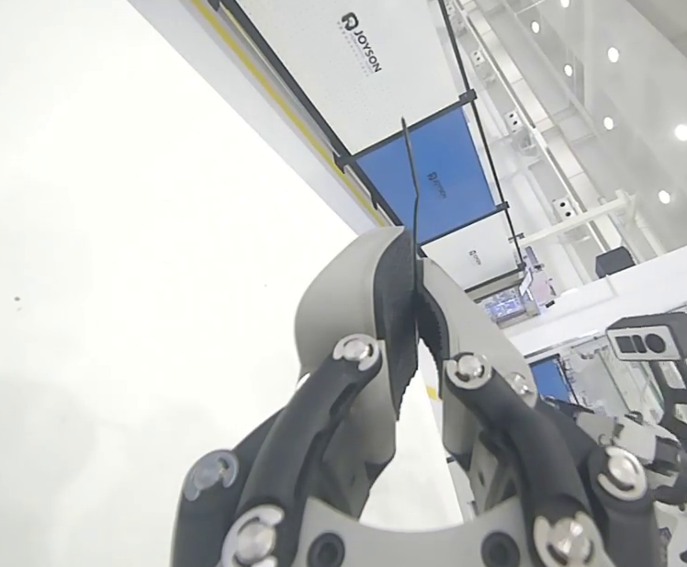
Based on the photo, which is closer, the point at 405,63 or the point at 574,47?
the point at 405,63

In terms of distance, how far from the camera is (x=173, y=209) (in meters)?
0.34

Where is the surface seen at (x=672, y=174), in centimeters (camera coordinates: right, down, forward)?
(446.3, -148.7, 488.8)

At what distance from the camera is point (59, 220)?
25.2 cm

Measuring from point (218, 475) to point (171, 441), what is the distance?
7.99 inches

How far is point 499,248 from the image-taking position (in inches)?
144.61

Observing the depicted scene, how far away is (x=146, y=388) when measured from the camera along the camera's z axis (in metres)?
0.26

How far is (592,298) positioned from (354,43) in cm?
287.3

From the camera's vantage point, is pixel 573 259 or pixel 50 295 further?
pixel 573 259

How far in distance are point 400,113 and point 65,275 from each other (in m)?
2.66

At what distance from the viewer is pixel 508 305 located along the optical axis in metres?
3.98

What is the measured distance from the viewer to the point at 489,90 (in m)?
6.55

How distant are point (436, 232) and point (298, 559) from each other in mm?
3545

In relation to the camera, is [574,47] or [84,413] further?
[574,47]

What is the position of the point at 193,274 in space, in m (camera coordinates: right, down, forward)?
(-0.109, -0.008, 0.330)

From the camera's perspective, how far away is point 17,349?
0.690 ft

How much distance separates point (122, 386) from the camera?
0.813 ft

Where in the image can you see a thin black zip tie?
(414, 181)
